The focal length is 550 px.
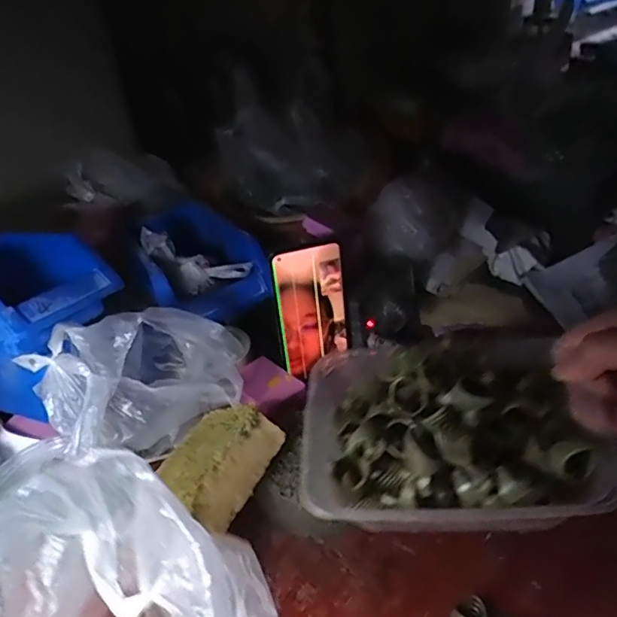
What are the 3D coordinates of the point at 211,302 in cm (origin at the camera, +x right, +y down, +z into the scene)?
(-10.9, -0.7, 61.7)

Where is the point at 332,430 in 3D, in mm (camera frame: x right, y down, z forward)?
(15, 77, 346)

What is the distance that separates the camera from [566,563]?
1.381 feet

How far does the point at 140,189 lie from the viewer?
2.385 feet

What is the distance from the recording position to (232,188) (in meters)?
0.726

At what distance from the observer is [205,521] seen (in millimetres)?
395

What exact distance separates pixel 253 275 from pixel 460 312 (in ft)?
0.902

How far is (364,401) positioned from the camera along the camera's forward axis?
35.6cm

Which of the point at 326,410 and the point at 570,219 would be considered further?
the point at 570,219

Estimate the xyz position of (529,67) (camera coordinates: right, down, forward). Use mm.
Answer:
(270, -295, 670)

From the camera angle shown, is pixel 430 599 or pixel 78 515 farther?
pixel 430 599

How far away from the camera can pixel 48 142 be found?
4.152ft

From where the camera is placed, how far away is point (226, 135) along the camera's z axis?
2.207 ft

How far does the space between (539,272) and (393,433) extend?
18.07 inches

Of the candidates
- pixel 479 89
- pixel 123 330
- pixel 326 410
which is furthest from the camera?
pixel 479 89

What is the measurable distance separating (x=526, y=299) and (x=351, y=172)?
0.272 meters

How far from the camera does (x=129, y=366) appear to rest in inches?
19.67

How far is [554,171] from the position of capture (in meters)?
0.688

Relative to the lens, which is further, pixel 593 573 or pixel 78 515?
pixel 593 573

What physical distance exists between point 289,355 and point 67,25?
1023mm

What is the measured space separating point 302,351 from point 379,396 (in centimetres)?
23.6

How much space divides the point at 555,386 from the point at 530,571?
0.173 metres

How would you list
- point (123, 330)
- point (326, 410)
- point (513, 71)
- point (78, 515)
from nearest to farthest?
point (78, 515)
point (326, 410)
point (123, 330)
point (513, 71)
